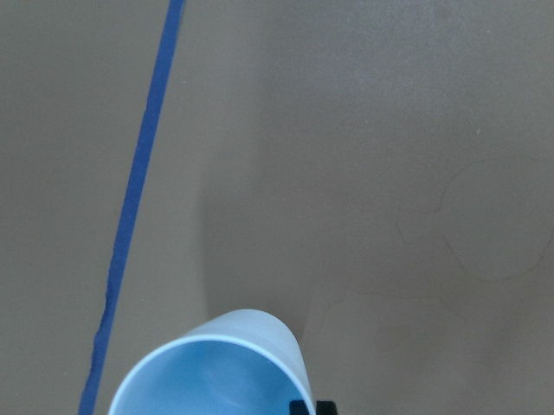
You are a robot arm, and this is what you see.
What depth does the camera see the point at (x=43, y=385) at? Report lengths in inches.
It's 10.1in away.
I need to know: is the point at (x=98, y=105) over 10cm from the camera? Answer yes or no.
yes
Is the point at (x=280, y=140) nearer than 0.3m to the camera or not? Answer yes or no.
yes
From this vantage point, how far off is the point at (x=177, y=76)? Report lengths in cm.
About 23.5cm.
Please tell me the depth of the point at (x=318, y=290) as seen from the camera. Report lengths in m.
I'd say 0.231m.
